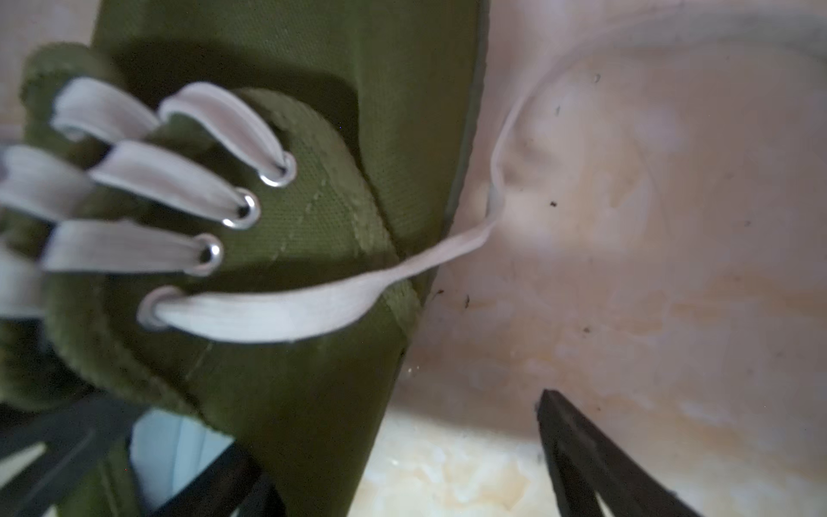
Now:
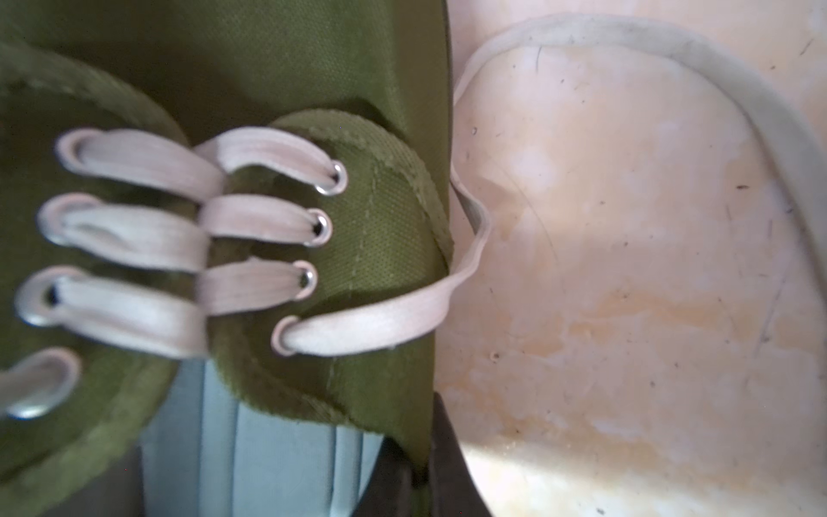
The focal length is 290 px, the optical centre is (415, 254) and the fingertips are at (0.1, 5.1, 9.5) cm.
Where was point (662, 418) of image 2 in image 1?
[755, 406]
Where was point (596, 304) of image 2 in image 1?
[704, 285]
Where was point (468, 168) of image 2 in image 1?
[583, 121]
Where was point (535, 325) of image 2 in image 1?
[634, 302]
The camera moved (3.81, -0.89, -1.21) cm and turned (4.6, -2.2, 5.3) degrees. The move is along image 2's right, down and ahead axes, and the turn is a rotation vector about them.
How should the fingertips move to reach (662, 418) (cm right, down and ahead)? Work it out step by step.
Match in image 1: (755, 406)
Lens distortion: small
Corrected for the turn = (755, 406) rotated by (-4.6, 2.2, -5.3) degrees = (814, 409)
Shift in x = 814 - 662 = 152 px
Pixels from centre = 814 - 415 = 399 px
Depth = (focal length · move right - pixels from centre · move ahead) / shift = (290 · 3.81 - 399 · (-1.21)) / 152 = (1104.9 - (-482.79)) / 152 = 1587.69 / 152 = 10.4 cm
Right of the camera ≈ 8.9 cm
Down from the camera ≈ 5.5 cm
Offset = (right, down, depth) - fingertips = (8.9, 5.5, 10.4) - (0.1, 5.1, 9.5) = (8.8, 0.4, 0.9) cm
Is that point where the fingertips would close? no
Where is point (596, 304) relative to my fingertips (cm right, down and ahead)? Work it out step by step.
Match in image 1: (704, 285)
Lens distortion: small
Corrected for the turn = (704, 285) rotated by (-4.6, 2.2, -5.3) degrees = (733, 282)
Shift in x = 733 - 596 = 137 px
Pixels from centre = 733 - 415 = 318 px
Depth = (focal length · move right - pixels from centre · move ahead) / shift = (290 · 3.81 - 318 · (-1.21)) / 137 = (1104.9 - (-384.78)) / 137 = 1489.68 / 137 = 10.9 cm
Right of the camera ≈ 6.8 cm
Down from the camera ≈ 1.7 cm
Offset = (right, down, depth) - fingertips = (6.8, 1.7, 10.9) - (0.1, 5.1, 9.5) = (6.7, -3.4, 1.4) cm
Is that point where the fingertips would close? no
